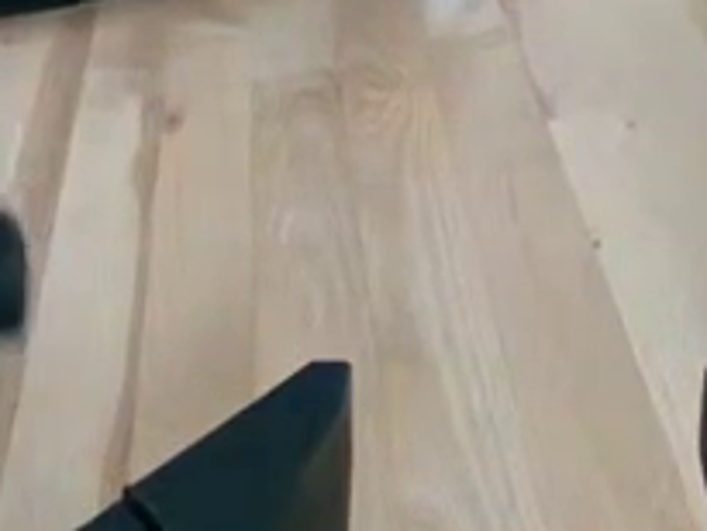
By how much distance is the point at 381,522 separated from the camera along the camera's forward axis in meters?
0.369

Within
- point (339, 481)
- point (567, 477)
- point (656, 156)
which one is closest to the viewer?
point (339, 481)

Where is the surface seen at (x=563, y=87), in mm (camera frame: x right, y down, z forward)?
(103, -87, 538)

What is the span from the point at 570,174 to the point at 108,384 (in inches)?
8.41

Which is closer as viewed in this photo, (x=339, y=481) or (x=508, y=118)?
(x=339, y=481)

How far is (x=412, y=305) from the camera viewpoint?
17.39 inches

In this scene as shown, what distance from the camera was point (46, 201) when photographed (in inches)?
21.11

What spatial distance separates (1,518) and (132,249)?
0.462 feet

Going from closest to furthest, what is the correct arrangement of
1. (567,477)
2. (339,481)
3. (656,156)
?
1. (339,481)
2. (567,477)
3. (656,156)

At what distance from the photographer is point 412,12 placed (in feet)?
2.021

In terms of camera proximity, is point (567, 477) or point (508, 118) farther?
point (508, 118)

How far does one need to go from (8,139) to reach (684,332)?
36.0 cm

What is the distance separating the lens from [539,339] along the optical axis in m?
0.417

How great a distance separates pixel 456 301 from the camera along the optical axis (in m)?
0.439

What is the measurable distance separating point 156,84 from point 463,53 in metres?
0.166

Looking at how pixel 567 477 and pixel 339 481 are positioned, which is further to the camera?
pixel 567 477

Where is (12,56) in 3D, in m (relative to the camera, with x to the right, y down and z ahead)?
(-0.197, -0.121, 0.652)

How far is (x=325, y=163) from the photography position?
52.4 cm

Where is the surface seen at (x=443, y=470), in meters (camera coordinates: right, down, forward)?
(0.031, 0.069, 0.380)

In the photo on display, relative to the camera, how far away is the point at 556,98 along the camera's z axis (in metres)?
0.531

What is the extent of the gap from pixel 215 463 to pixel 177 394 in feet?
1.155

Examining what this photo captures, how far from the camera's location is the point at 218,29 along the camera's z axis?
0.638 meters

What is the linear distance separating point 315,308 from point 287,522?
37.3 centimetres
